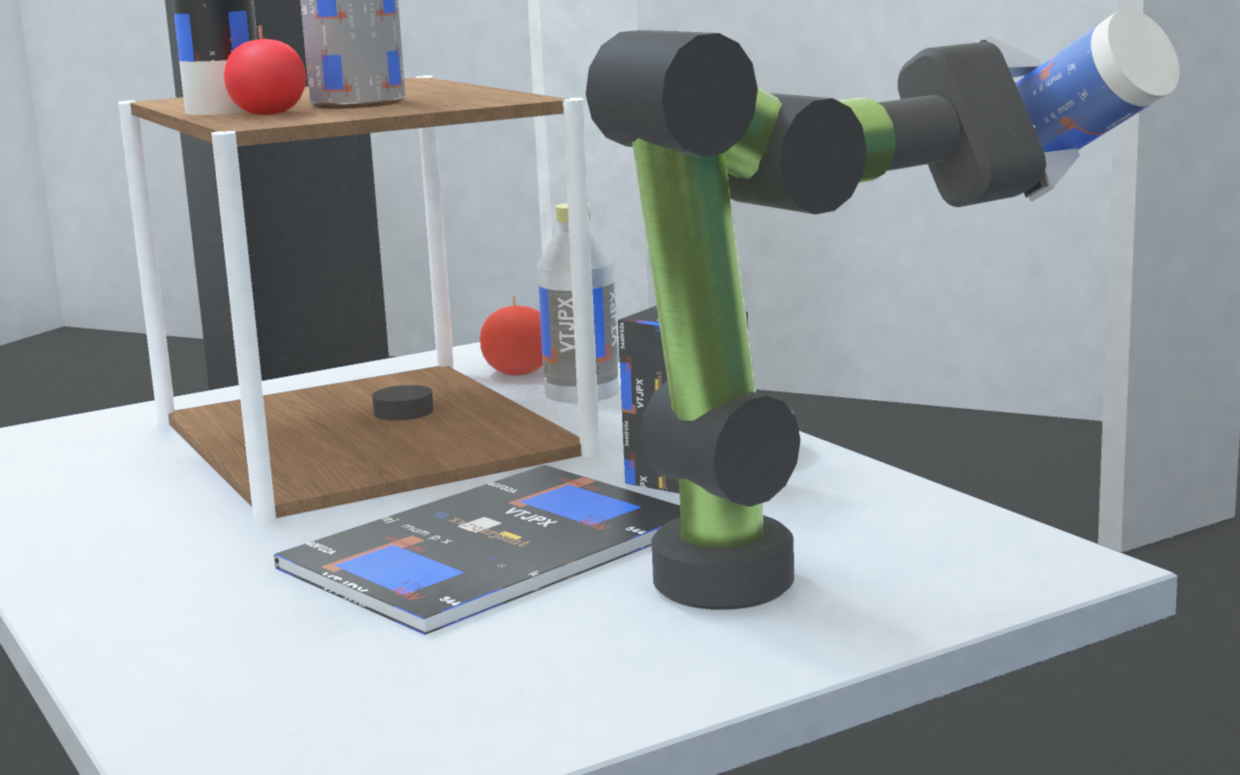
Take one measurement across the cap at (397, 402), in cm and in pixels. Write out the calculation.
Actual size ≈ 5.0 cm
Edges: (373, 404), (432, 400)
Size in the image = √((432 − 373)² + (404 − 400)²) = 59 px
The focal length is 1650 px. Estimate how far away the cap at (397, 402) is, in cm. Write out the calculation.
Depth = focal length × actual size / size in the image = 1650 × 5.0 / 59 = 139.8 cm
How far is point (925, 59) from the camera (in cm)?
108.2
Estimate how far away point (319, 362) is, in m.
3.274
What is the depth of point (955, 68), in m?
1.075
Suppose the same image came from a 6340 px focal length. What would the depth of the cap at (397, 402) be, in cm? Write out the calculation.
Depth = focal length × actual size / size in the image = 6340 × 5.0 / 59 = 537.3 cm
